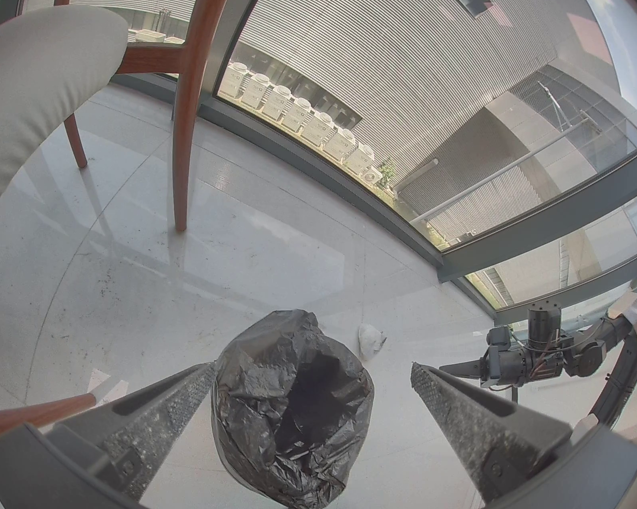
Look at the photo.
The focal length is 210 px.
Compute the depth of the surface at x=348, y=200 in camera coordinates.
(A) 86.1 centimeters (B) 148.5 centimeters

A

From the camera's point of view, is the surface at x=188, y=248 more than 32 centimeters away?
(A) Yes (B) No

A

Compared with the surface at x=198, y=330, is the surface at x=483, y=141 farther from the camera?
(A) Yes (B) No

A

Looking at this photo, what's the depth of the surface at x=408, y=406?
(A) 64.9 centimeters (B) 30.3 centimeters

A

Compared with the surface at x=372, y=128, is the surface at x=270, y=378 farther from the camera?
(A) No (B) Yes

A

I'd like to know the distance between the surface at x=408, y=406 and the surface at x=270, y=378.
(A) 74.3 centimeters (B) 128.4 centimeters

A

